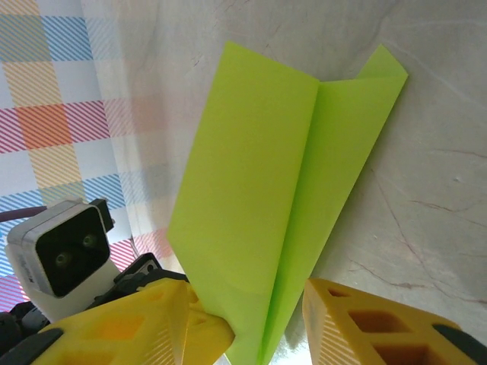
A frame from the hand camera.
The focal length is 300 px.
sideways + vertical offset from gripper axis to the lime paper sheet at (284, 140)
The sideways and vertical offset from the gripper's axis to the lime paper sheet at (284, 140) is 14 millimetres to the right and 39 millimetres up.
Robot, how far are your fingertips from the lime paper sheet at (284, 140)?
Distance from the claw tips to the lime paper sheet is estimated at 54 millimetres.
